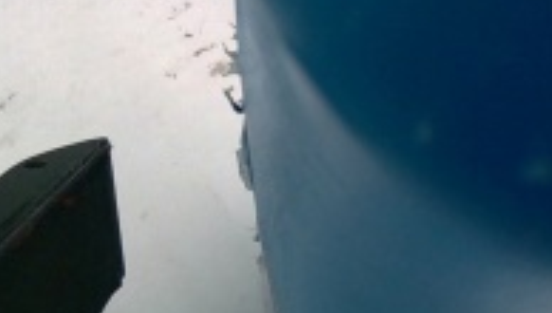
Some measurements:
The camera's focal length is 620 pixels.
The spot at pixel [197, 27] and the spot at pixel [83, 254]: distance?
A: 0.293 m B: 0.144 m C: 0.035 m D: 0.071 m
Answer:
B
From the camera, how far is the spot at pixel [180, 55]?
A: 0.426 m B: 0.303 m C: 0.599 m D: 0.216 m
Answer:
D
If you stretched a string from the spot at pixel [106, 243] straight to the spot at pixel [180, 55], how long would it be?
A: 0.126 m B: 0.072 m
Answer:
A
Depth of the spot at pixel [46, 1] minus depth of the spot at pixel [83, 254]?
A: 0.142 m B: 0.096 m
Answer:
A
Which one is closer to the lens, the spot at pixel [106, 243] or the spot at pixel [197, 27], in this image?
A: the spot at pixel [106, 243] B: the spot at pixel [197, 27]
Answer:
A
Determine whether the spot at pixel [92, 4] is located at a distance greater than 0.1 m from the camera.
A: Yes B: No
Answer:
A
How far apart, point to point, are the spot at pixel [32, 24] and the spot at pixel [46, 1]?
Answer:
0.012 m.
